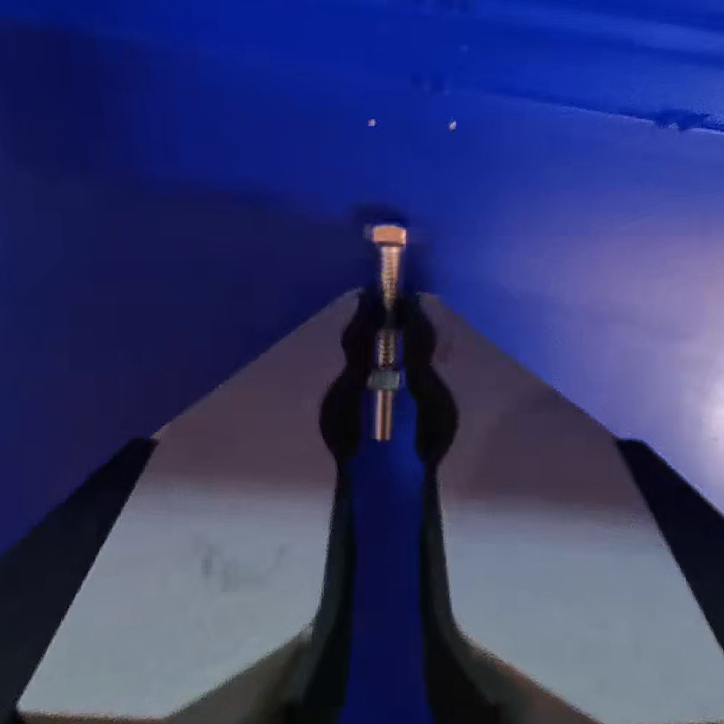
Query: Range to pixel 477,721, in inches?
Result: Approximately 2.9 in.
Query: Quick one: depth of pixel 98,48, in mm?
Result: Approximately 150 mm.
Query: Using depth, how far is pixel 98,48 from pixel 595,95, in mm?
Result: Approximately 95 mm.
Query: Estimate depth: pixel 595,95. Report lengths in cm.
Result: Approximately 13.0 cm.
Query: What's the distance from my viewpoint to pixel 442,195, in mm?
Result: Approximately 150 mm.
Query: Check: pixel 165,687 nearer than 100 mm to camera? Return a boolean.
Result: True
